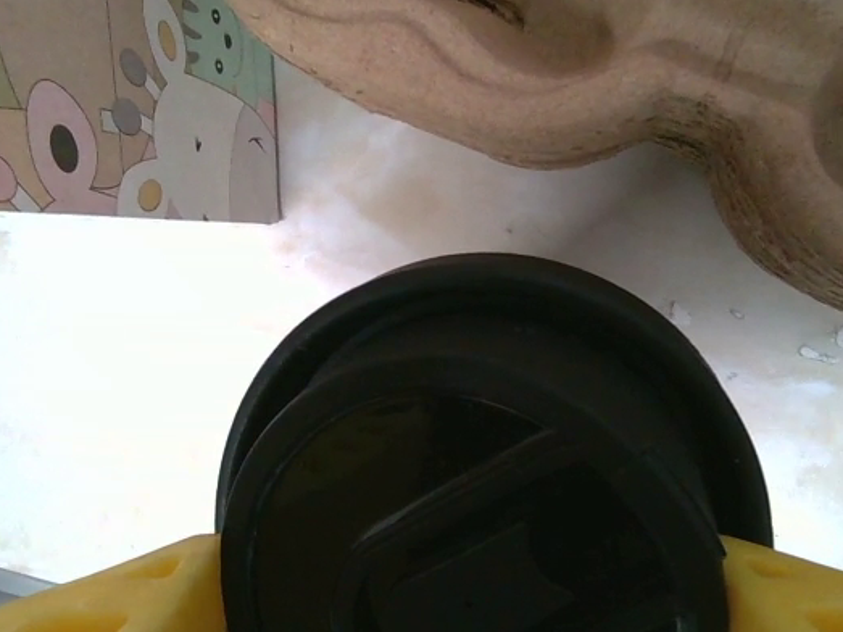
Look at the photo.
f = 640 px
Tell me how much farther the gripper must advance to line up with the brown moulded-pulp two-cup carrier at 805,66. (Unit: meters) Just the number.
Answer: 0.044
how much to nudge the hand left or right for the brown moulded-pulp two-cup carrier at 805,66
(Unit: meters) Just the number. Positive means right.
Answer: 0.057
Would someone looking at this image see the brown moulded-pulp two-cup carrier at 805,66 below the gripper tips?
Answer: no
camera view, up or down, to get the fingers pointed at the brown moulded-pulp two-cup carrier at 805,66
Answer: up
